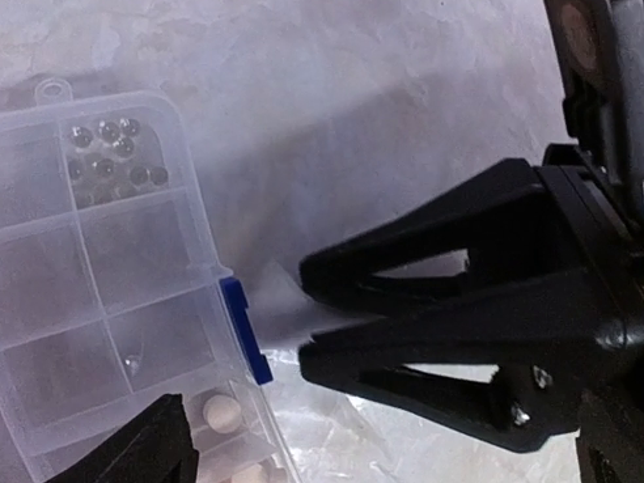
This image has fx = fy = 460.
In the end effector's frame, what displacement reaches the small blue latch?
3.7 cm left, 1.8 cm up and 2.5 cm forward, gripper frame.
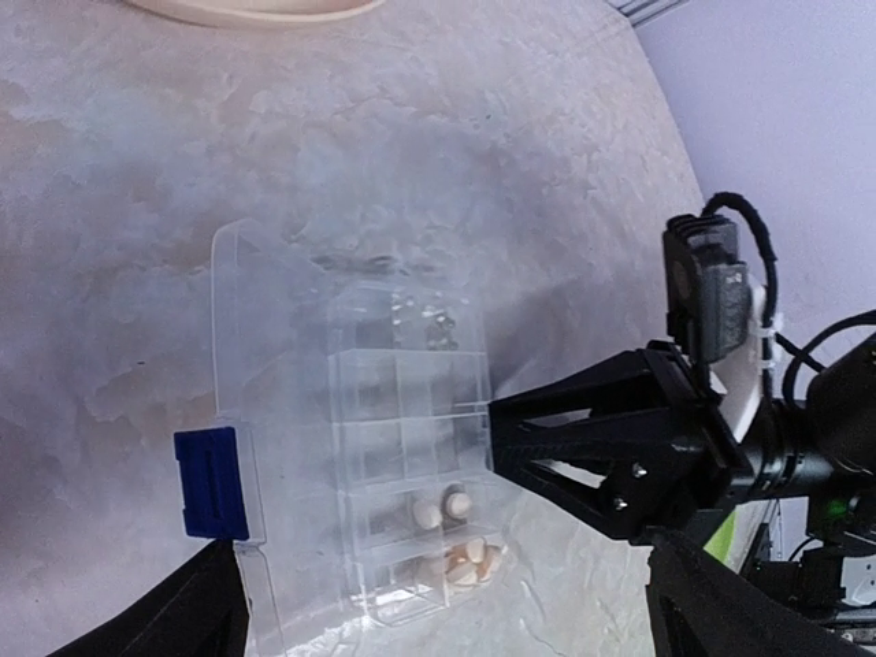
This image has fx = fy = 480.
In the end effector's frame, what displacement reaches the small blue latch?
5.0 cm left, 1.0 cm up and 0.3 cm forward, gripper frame.
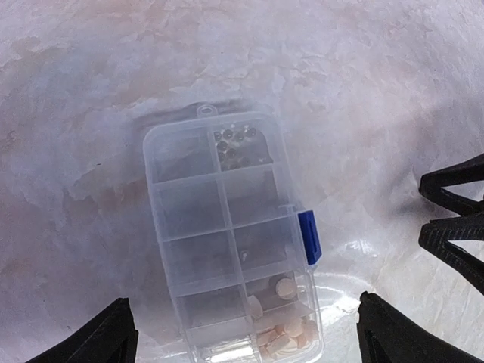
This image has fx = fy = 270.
In the end effector's frame, what displacement reaches the small blue latch?
3.2 cm right, 1.1 cm up and 5.1 cm forward, gripper frame.
